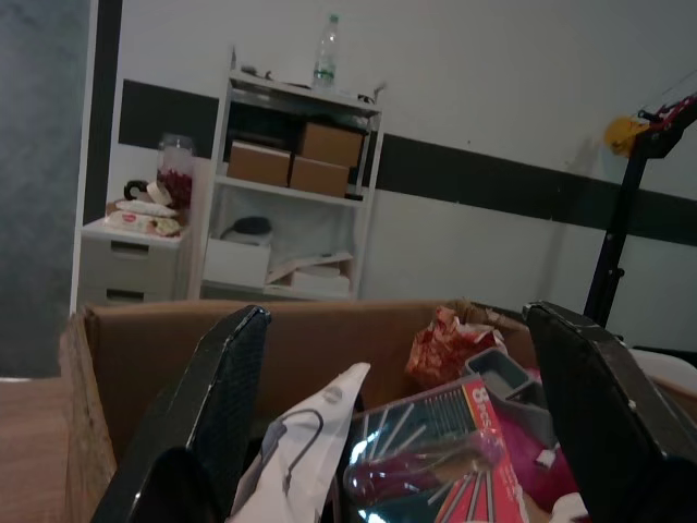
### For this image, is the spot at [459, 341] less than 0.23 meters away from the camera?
Nope

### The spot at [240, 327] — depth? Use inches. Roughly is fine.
4 inches

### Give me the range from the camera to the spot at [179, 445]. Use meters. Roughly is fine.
0.06 meters

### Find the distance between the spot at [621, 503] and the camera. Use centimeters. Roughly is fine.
7 centimeters

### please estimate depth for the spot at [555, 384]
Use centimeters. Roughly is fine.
9 centimeters

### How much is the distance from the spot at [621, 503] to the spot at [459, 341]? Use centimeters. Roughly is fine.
38 centimeters

